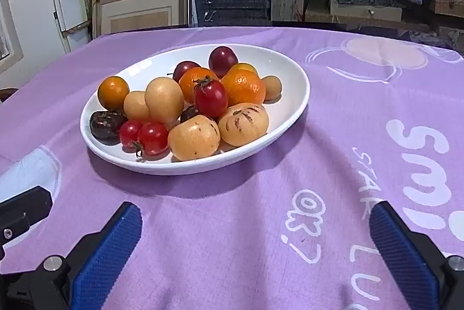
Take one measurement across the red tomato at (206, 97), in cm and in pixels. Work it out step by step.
Physical size ~ 3.0 cm
Edges: (194, 97), (228, 97)
Size in pixels = 228 - 194 = 34 px
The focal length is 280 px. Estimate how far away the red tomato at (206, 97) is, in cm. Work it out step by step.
Distance from the camera = focal length * physical size / size in pixels = 280 * 3.0 / 34 = 24.7 cm
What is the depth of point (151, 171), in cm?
19.9
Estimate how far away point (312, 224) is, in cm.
19.1
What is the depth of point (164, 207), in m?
0.21
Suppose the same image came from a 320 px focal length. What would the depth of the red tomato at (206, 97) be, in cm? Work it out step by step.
Distance from the camera = focal length * physical size / size in pixels = 320 * 3.0 / 34 = 28.2 cm
